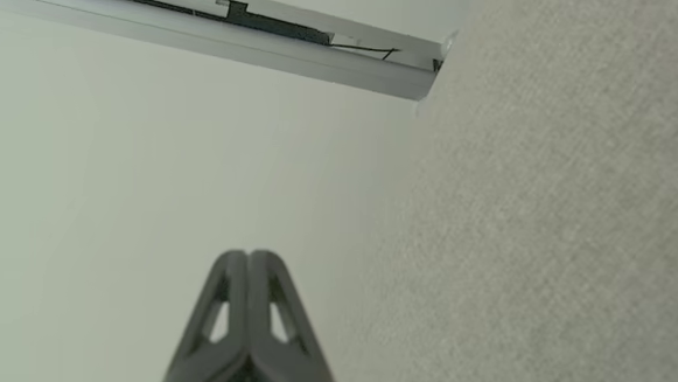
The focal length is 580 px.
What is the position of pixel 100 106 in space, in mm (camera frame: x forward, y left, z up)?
(673, 287, 103)

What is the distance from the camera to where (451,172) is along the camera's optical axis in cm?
31.7

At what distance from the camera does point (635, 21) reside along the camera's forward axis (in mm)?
209

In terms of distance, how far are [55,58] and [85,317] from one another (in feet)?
1.347

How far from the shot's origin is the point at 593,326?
193 mm

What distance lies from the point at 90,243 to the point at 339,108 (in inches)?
15.52

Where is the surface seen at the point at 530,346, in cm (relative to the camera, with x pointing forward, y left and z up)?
(21.8, -6.9, -5.7)

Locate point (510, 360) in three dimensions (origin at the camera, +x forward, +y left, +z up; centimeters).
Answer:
(22.8, -6.5, -6.5)

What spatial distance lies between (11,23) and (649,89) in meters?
0.642

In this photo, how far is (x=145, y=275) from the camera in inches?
31.95

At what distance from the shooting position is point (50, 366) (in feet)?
2.925

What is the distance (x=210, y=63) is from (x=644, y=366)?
0.577m

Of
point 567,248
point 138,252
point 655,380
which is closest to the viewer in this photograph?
point 655,380

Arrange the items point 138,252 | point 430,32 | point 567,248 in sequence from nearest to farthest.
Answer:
1. point 567,248
2. point 430,32
3. point 138,252

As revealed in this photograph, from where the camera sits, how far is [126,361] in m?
0.902

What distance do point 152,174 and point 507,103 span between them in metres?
0.550

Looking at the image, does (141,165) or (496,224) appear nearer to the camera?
(496,224)

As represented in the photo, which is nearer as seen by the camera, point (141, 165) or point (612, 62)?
point (612, 62)

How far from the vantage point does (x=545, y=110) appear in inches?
9.70

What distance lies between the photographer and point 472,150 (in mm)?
301

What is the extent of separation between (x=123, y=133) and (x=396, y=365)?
0.505 metres

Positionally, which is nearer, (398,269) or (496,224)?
(496,224)

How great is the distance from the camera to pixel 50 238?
2.498 feet
